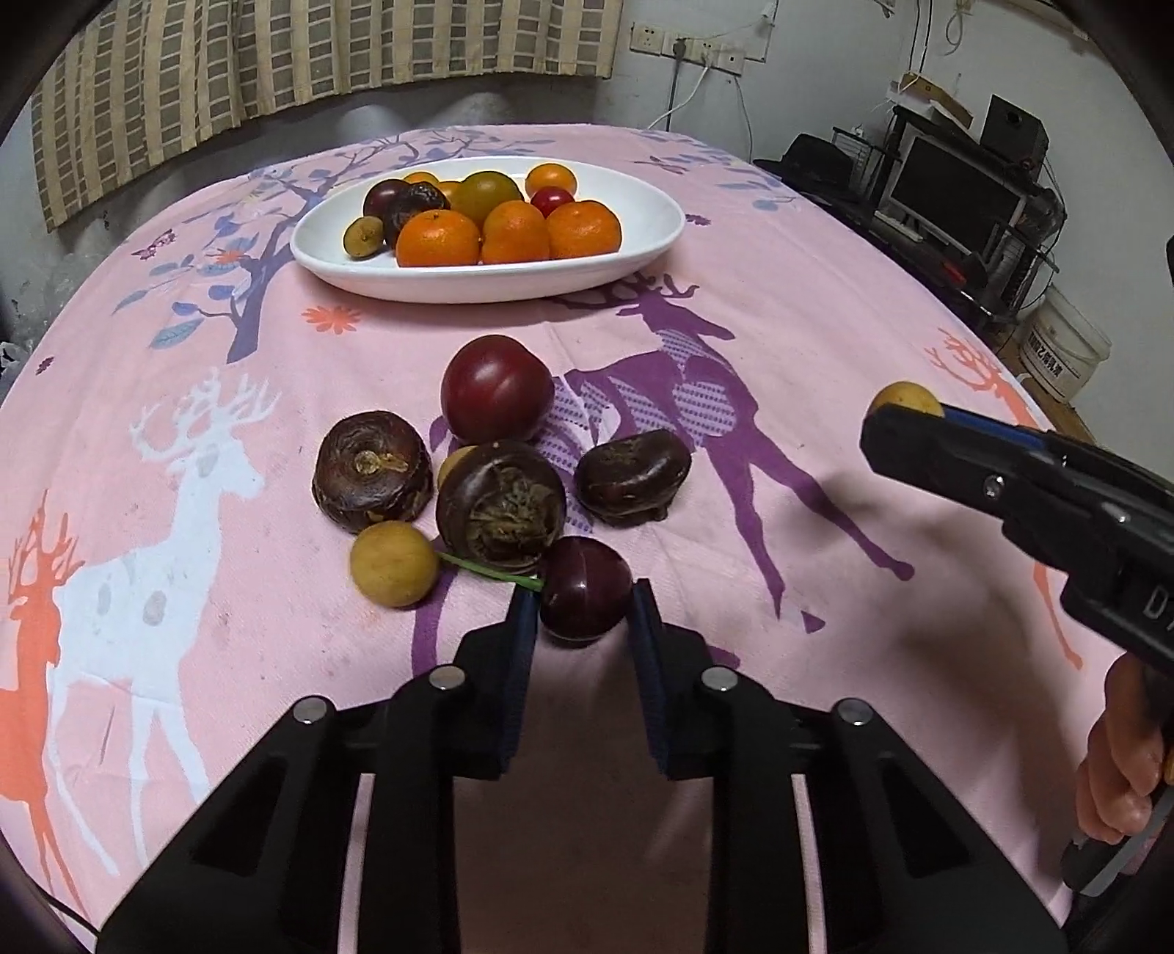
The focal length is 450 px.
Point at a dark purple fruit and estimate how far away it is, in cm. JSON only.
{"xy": [585, 574], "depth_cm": 11.0}
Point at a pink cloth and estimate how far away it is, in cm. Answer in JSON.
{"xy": [210, 604], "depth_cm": 11.0}
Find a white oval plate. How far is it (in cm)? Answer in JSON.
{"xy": [650, 216], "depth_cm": 27.4}
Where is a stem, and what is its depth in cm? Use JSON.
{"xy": [532, 584], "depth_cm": 11.7}
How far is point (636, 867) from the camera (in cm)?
8.3
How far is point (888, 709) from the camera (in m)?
0.109
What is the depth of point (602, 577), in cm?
11.1
